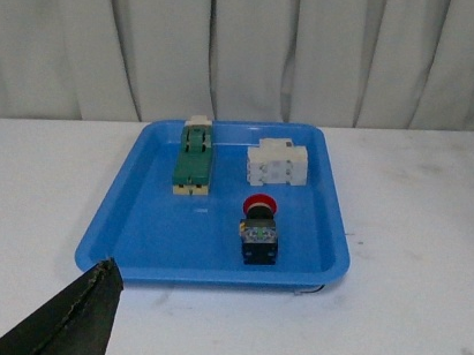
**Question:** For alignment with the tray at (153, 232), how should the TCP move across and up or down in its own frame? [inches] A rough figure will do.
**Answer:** 5 inches left, 10 inches down.

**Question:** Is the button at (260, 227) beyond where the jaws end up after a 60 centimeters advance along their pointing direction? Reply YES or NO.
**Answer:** NO.

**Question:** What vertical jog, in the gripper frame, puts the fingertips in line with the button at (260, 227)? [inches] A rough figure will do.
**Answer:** 9 inches down.

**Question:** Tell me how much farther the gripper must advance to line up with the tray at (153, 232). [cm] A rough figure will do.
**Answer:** Approx. 33 centimeters.

